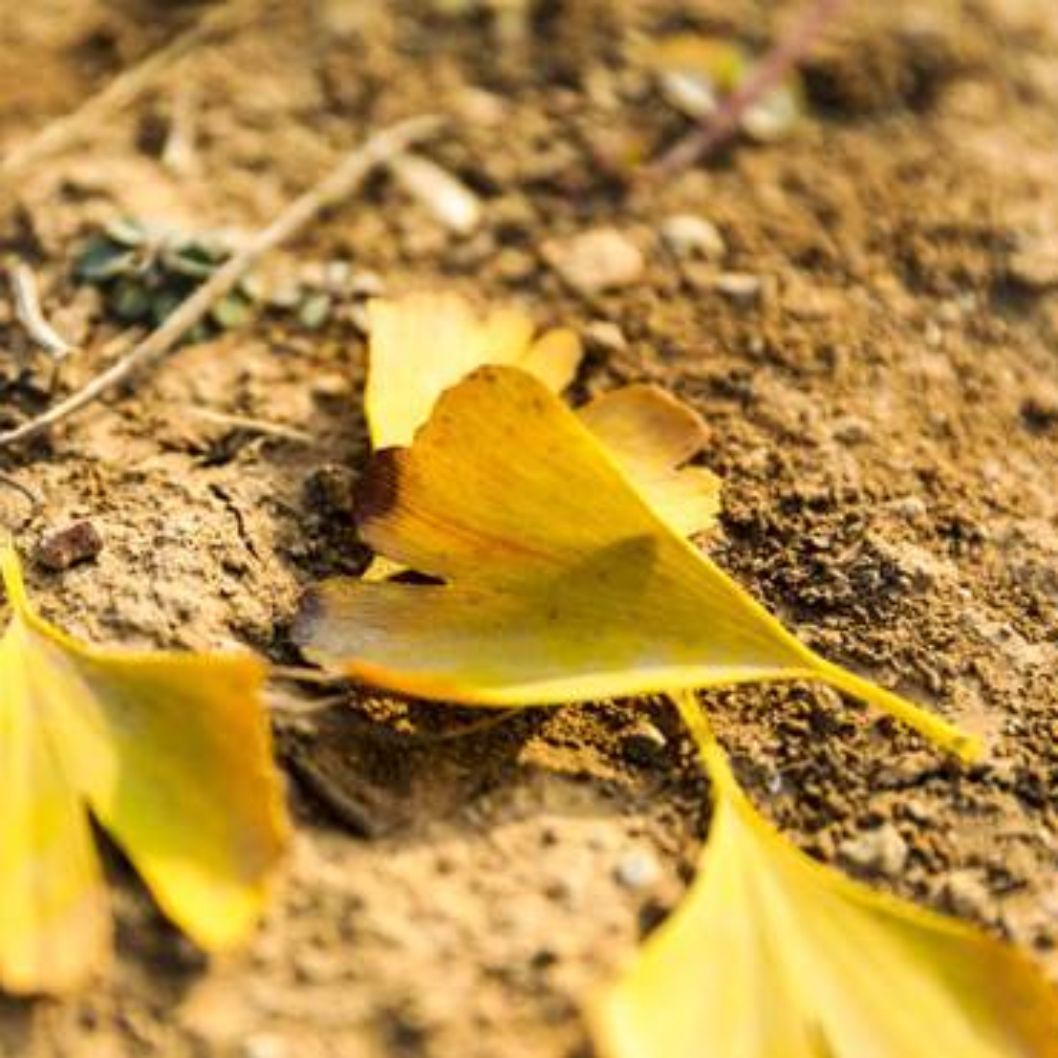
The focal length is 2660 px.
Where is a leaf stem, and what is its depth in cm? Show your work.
Position in the image: (904, 712)
Endpoints: (815, 663), (982, 755)
Size in pixels = sqrt((982 - 815)^2 + (755 - 663)^2) = 191 px
Real size ≈ 2.2 cm
Depth = focal length * real size / size in pixels = 2660 * 2.2 / 191 = 30.6 cm
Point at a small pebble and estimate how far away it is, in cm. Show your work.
Position in the image: (594, 259)
Endpoints: (543, 250), (640, 265)
Size in pixels = sqrt((640 - 543)^2 + (265 - 250)^2) = 98 px
Real size ≈ 1.4 cm
Depth = focal length * real size / size in pixels = 2660 * 1.4 / 98 = 38.0 cm
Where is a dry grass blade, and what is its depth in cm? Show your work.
Position in the image: (35, 313)
Endpoints: (12, 268), (58, 356)
Size in pixels = sqrt((58 - 12)^2 + (356 - 268)^2) = 99 px
Real size ≈ 1.3 cm
Depth = focal length * real size / size in pixels = 2660 * 1.3 / 99 = 34.9 cm
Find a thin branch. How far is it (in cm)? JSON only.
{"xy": [233, 270], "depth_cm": 36.4}
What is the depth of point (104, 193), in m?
0.38
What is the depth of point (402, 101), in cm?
39.7
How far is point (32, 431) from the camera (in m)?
0.34
